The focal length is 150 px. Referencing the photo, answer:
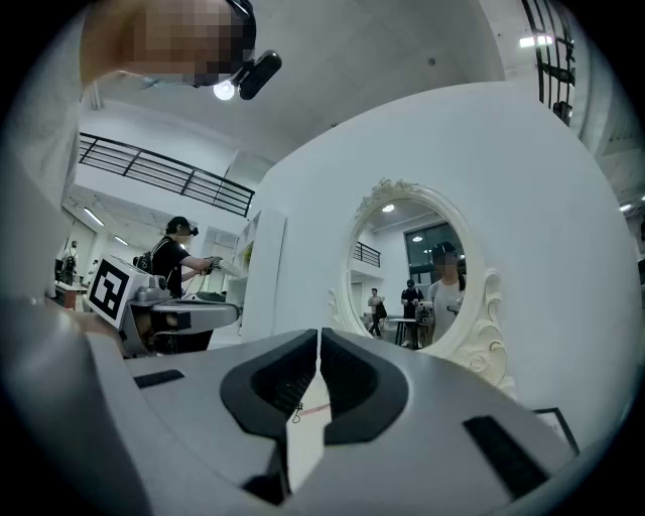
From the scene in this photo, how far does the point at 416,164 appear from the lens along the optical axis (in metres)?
0.52

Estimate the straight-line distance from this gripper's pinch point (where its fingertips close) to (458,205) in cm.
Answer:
54.4

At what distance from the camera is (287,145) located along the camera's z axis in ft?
12.64

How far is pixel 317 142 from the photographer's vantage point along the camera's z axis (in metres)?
1.38

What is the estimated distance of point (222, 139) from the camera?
3226 millimetres

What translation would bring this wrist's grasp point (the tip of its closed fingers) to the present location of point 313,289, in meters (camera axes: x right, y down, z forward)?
(-0.052, 0.145, 0.749)

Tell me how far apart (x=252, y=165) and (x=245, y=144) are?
2.228 feet

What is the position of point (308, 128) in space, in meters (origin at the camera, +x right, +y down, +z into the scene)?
(-0.429, -3.520, 3.501)

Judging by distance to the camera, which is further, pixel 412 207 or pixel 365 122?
pixel 365 122

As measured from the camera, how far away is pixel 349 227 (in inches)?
27.29

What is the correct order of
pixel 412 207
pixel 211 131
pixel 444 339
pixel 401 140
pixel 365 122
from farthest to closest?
pixel 211 131 → pixel 365 122 → pixel 401 140 → pixel 412 207 → pixel 444 339

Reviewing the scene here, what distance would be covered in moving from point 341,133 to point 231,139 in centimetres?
423.2

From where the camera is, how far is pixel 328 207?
3.054 ft

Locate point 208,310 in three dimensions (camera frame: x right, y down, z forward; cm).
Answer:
(-13.2, 6.3, 14.3)

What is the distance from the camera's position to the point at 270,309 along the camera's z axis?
1.15 m

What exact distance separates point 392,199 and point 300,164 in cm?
133.5

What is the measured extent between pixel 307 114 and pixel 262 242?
162.25 inches

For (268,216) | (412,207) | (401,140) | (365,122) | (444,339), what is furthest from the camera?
(268,216)

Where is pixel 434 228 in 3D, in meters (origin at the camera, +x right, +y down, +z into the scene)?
(0.374, -0.091, 0.446)

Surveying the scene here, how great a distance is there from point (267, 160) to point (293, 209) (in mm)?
4011

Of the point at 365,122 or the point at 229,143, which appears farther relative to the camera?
the point at 229,143

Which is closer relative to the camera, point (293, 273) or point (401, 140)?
point (401, 140)

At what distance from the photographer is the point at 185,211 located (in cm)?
236.8

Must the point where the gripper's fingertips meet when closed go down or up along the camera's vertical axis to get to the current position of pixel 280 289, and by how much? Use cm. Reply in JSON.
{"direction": "down", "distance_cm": 22.0}

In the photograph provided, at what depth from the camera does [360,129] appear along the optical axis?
0.89 m

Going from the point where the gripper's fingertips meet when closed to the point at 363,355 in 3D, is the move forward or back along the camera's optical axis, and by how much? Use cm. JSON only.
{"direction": "back", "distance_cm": 3.8}

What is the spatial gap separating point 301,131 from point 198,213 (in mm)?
3411
